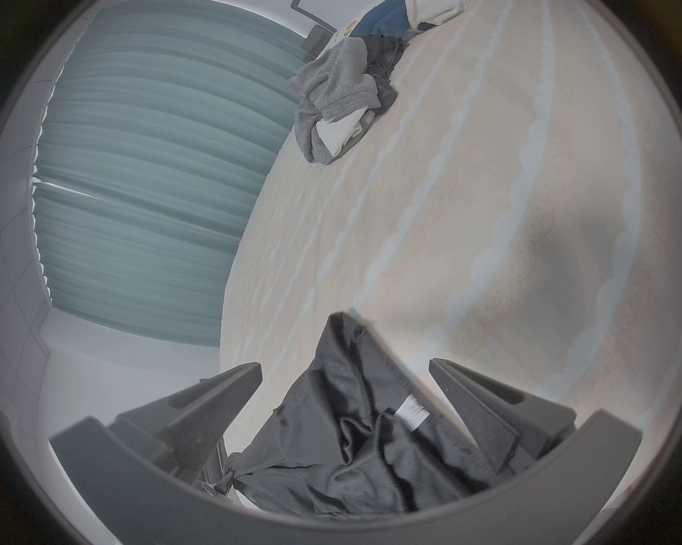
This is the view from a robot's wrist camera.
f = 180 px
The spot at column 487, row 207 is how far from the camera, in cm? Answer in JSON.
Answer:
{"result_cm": 10.1}
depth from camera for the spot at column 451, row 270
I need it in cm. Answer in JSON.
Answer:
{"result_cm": 11.5}
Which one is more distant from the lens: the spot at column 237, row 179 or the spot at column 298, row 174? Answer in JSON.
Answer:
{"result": "spot at column 237, row 179"}
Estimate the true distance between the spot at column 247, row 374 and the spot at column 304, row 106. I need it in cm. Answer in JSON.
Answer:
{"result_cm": 42.4}
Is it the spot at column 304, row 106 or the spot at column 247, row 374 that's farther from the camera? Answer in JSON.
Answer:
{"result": "spot at column 304, row 106"}
